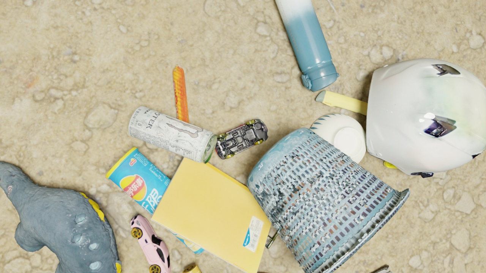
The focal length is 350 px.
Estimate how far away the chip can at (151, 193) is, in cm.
61.4
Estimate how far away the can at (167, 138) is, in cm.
60.7
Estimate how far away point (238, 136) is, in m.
0.643
